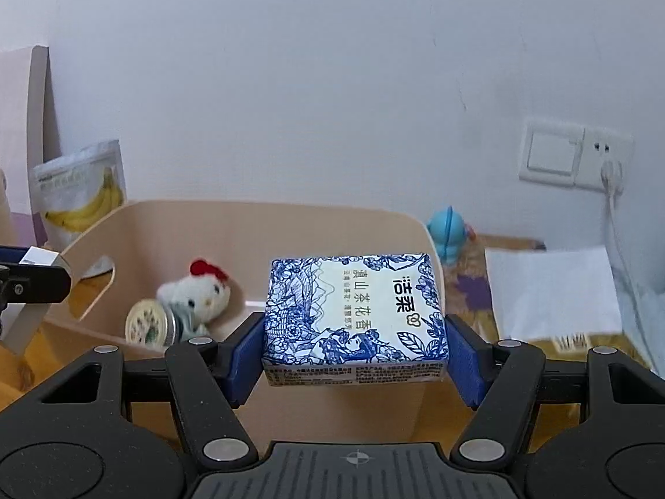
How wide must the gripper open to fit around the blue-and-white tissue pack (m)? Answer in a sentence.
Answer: The width across the blue-and-white tissue pack works out to 0.055 m.
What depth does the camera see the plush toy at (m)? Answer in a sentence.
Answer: Along the camera's viewing axis, the plush toy is 0.378 m out.
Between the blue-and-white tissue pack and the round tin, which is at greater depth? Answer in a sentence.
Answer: Given the blue-and-white tissue pack and the round tin, the farther one from the lens is the round tin.
